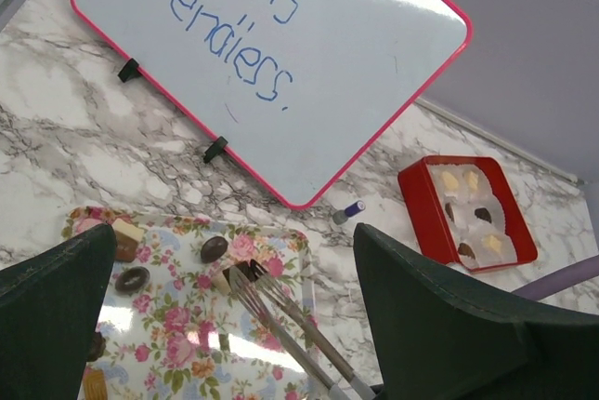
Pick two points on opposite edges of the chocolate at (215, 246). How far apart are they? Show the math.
Physical span ~ 3.6 cm
Opposite edges: (201, 260), (224, 238)
Apparent span = sqrt((224 - 201)**2 + (260 - 238)**2) = 32 px
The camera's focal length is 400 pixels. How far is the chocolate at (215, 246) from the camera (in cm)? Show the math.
Depth = focal length * physical span / apparent span = 400 * 3.6 / 32 = 45.0 cm
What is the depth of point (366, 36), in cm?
46.3
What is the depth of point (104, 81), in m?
0.523
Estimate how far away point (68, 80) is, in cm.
50.4
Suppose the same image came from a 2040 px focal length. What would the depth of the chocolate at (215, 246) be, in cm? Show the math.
Depth = focal length * physical span / apparent span = 2040 * 3.6 / 32 = 229.5 cm
